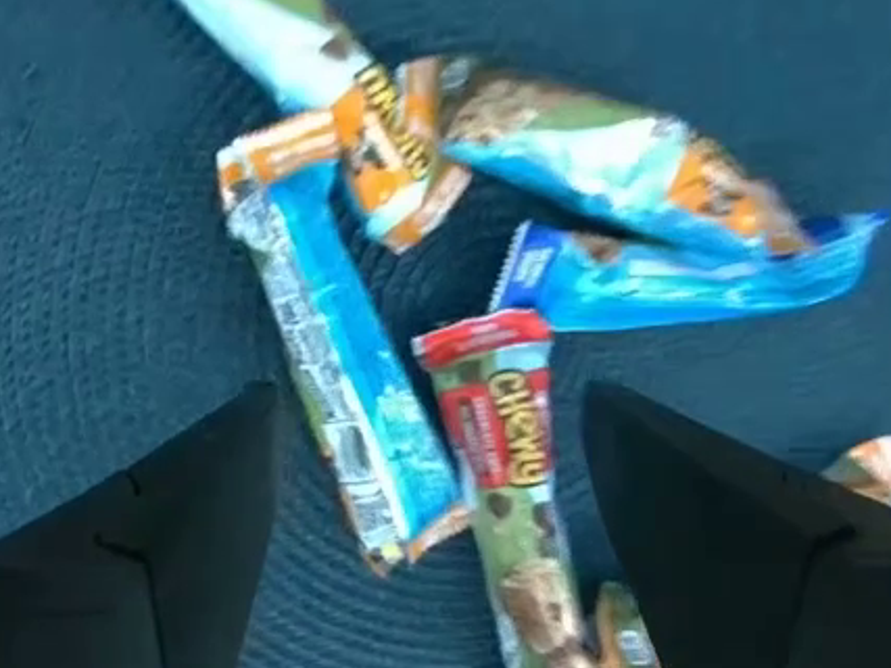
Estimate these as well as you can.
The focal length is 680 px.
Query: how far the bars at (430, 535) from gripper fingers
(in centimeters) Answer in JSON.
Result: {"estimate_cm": 11.0}
